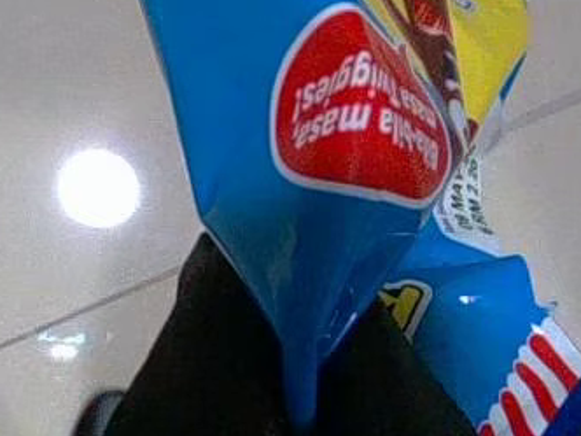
Estimate the distance that separates the surface at (91, 191) and the blue snack wrapper at (324, 107).
Options: 0.963 m | 0.590 m
0.590 m
Does the surface at (23, 307) lie farther from the camera than the surface at (214, 41)?
Options: No | Yes
Yes
Between the surface at (301, 116) and the surface at (84, 172), which is further from where the shot was taken?
Options: the surface at (84, 172) | the surface at (301, 116)
the surface at (84, 172)
How far from the camera would you say the surface at (401, 286) is?
Options: 0.223 m | 0.115 m
0.115 m
Work out how far the surface at (84, 172) is from the surface at (301, 116).
Options: 0.592 m | 0.287 m
0.592 m
From the camera's point of view, is the blue snack wrapper at (324, 107) more than 0.1 m away?
Options: Yes | No
No
From the camera's point of view, is the surface at (91, 191) or the surface at (352, 62) farther away?
Options: the surface at (91, 191) | the surface at (352, 62)
the surface at (91, 191)
